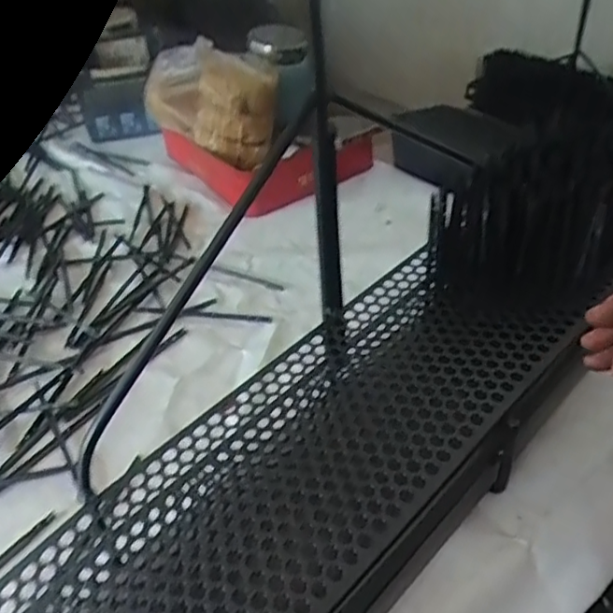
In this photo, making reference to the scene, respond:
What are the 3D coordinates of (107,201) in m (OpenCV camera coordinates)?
(-0.241, -0.128, 0.768)

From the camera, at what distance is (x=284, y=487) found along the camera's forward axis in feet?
1.165

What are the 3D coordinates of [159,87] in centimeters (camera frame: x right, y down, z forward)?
(-17.9, -26.7, 77.1)

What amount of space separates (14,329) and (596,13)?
1.095 m

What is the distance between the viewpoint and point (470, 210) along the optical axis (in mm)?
462

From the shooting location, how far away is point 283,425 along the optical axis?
1.276 feet

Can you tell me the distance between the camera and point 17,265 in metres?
0.663

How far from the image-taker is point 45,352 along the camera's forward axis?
1.833 ft

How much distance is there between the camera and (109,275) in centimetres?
64.3

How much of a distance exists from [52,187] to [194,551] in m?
0.608

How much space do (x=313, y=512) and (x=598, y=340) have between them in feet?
0.644

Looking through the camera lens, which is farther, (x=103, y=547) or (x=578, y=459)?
(x=578, y=459)

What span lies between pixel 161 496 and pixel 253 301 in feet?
0.909

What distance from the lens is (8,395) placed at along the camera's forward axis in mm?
524

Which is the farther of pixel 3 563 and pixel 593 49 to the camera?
pixel 593 49

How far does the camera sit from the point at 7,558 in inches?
16.54

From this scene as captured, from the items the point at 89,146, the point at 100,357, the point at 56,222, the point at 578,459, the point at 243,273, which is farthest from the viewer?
the point at 89,146

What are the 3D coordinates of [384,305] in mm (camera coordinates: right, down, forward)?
(58, -1, 469)

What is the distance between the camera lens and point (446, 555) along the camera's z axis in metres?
0.413

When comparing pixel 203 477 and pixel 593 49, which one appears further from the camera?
pixel 593 49

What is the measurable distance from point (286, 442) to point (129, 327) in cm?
25.8

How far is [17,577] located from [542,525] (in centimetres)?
31.8

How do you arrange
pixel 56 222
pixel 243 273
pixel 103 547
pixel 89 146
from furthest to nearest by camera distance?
pixel 89 146, pixel 56 222, pixel 243 273, pixel 103 547
